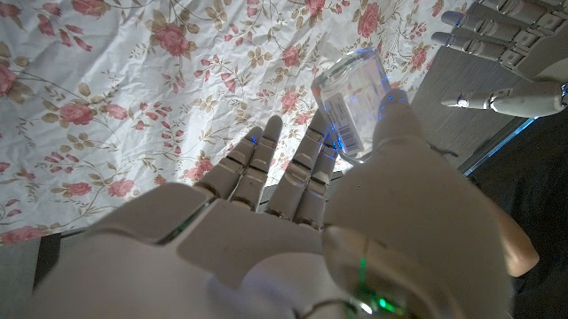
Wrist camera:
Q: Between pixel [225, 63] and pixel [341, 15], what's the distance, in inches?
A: Approximately 12.8 in.
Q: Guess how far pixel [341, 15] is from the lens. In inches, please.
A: Approximately 20.5 in.
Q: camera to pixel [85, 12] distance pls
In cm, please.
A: Approximately 32.5 cm.
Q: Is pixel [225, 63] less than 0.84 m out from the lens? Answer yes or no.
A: Yes.
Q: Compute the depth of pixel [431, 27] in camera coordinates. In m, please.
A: Approximately 0.724 m.
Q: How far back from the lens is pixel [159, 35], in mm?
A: Approximately 396 mm.
